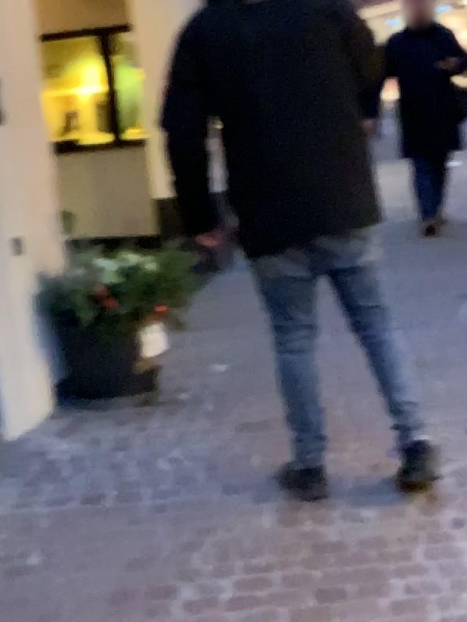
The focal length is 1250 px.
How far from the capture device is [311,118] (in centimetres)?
352

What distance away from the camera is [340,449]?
13.9 feet

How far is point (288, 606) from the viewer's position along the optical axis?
3027 mm

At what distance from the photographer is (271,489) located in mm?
3908

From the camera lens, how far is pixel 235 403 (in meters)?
4.94

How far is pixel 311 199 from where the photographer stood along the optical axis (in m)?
3.52

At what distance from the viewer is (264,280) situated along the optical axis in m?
3.75
